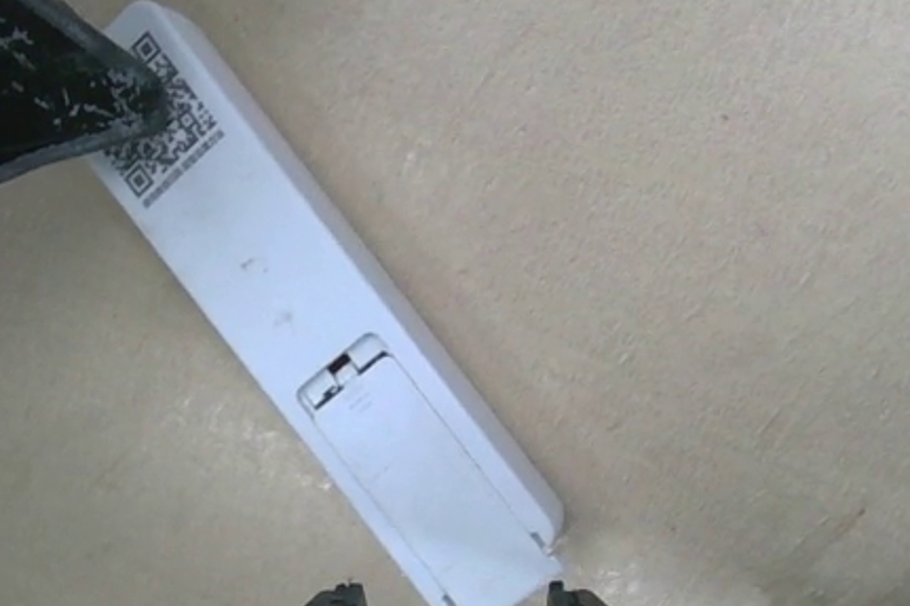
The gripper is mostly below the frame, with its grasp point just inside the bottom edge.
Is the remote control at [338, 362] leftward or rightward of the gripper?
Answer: left
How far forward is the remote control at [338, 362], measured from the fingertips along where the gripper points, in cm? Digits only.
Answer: 6.8
